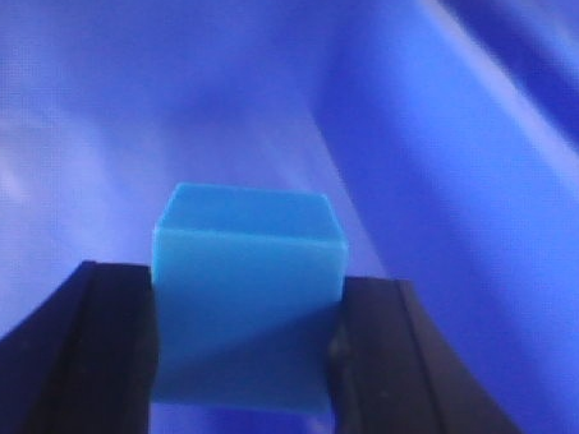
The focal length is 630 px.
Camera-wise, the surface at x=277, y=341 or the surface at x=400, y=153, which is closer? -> The surface at x=277, y=341
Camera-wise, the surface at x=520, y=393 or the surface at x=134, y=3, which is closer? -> The surface at x=520, y=393
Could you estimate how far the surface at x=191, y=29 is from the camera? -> 48.0 centimetres
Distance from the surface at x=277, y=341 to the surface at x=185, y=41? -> 41.3 centimetres
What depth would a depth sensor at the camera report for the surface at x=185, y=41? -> 48.5 centimetres
